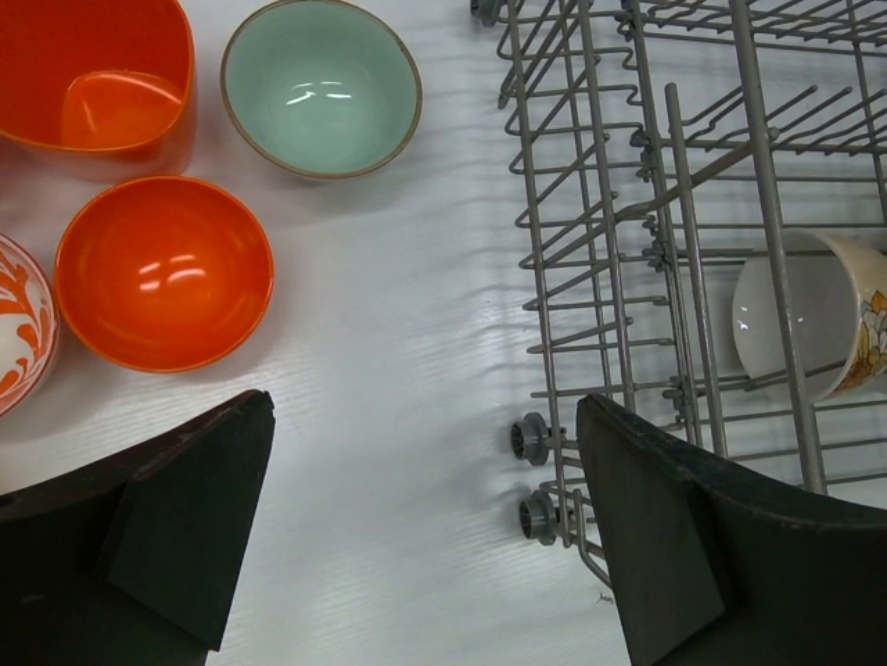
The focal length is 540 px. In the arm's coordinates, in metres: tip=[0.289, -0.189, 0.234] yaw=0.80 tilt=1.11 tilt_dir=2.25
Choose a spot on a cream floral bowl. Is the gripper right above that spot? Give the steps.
Cream floral bowl: pixel (29, 315)
Spot straight below the gripper: (366, 431)
Offset right in the image ~ -0.198 m
Offset up in the image ~ 0.064 m
Image right, in the arm's axes = (cos(yaw), sin(yaw)) = (cos(0.80), sin(0.80)) = (0.697, 0.717)
Image up, in the arm's axes = (-sin(yaw), cos(yaw)) = (-0.717, 0.697)
Move = offset right * image right + offset up * image up = -0.198 * (0.697, 0.717) + 0.064 * (-0.717, 0.697) = (-0.184, -0.097) m
Target = tip + move = (0.289, -0.189) + (-0.184, -0.097) = (0.105, -0.286) m
Length of the move = sqrt((-0.184)**2 + (-0.097)**2) = 0.208 m
Lined up (within 0.02 m)? 0.208 >= 0.02, so no
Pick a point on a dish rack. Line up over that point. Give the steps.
Dish rack: pixel (611, 229)
Spot straight below the gripper: (366, 431)
Offset right in the image ~ 0.101 m
Offset up in the image ~ 0.087 m
Image right, in the arm's axes = (cos(yaw), sin(yaw)) = (cos(0.80), sin(0.80)) = (0.697, 0.717)
Image up, in the arm's axes = (-sin(yaw), cos(yaw)) = (-0.717, 0.697)
Move = offset right * image right + offset up * image up = 0.101 * (0.697, 0.717) + 0.087 * (-0.717, 0.697) = (0.008, 0.133) m
Target = tip + move = (0.289, -0.189) + (0.008, 0.133) = (0.297, -0.056) m
Length of the move = sqrt(0.008**2 + 0.133**2) = 0.133 m
Lined up to begin with (within 0.02 m)? 0.133 >= 0.02, so no
